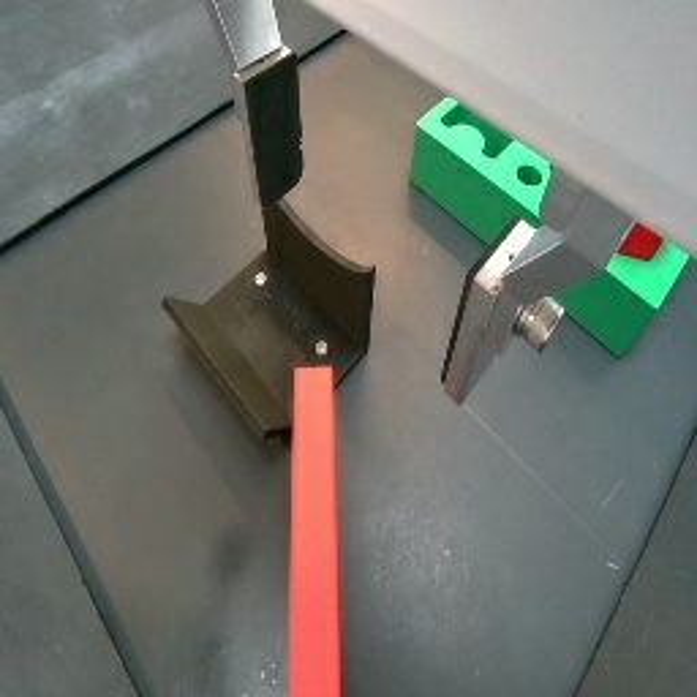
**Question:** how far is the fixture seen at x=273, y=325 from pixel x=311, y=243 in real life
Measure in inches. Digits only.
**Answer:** 2.4

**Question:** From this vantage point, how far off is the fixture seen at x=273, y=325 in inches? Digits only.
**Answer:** 13.6

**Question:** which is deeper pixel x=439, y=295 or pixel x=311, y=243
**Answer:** pixel x=439, y=295

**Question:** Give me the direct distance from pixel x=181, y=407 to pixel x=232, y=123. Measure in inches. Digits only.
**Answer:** 10.6

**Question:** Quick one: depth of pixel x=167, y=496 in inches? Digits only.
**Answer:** 11.5

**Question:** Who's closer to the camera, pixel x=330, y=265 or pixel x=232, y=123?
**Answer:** pixel x=330, y=265

